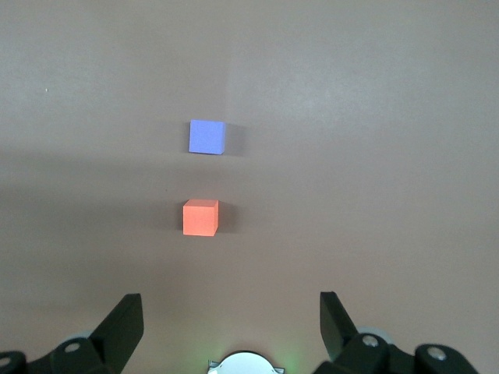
Operator: Does the orange block at (200, 217) sit left of your fingertips? Answer yes or no.
Robot: yes
Operator: What direction should the gripper shift laterally to get farther from the purple block at (208, 136)?
Robot: right
Operator: In image coordinates, must the purple block at (208, 136) move up or down to reach the orange block at (200, 217)?
Robot: down
